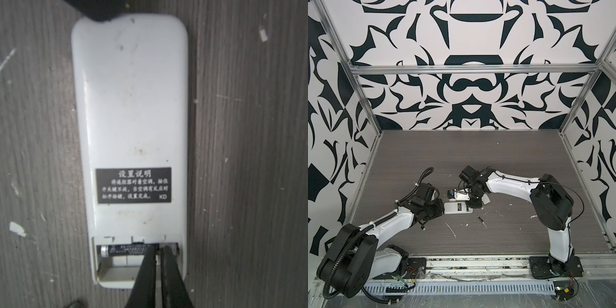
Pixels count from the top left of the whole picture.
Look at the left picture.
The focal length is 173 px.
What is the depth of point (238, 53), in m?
0.093
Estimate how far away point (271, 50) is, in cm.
9.3
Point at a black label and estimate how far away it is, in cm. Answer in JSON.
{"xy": [133, 185], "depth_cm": 8.4}
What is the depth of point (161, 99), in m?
0.079
